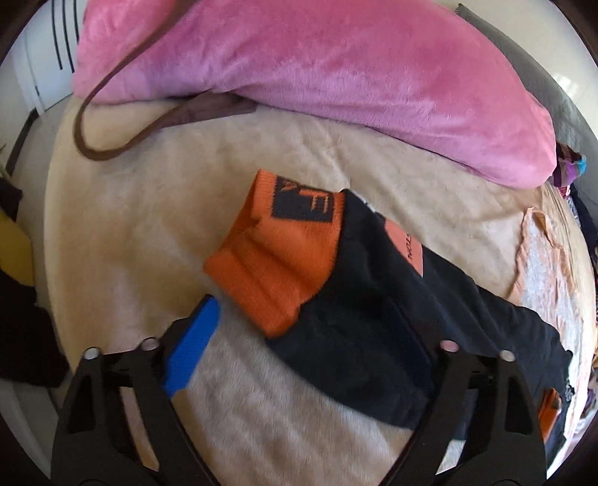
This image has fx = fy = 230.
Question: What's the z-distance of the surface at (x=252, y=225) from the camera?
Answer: Estimated at 10.7 centimeters.

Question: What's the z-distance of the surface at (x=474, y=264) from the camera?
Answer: Estimated at 16.8 centimeters.

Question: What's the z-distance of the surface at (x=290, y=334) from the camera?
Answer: Estimated at 10.0 centimeters.

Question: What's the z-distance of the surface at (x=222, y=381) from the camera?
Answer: Estimated at 9.3 centimeters.

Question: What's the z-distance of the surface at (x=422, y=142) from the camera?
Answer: Estimated at 21.7 centimeters.

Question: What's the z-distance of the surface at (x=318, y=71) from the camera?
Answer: Estimated at 15.0 centimeters.

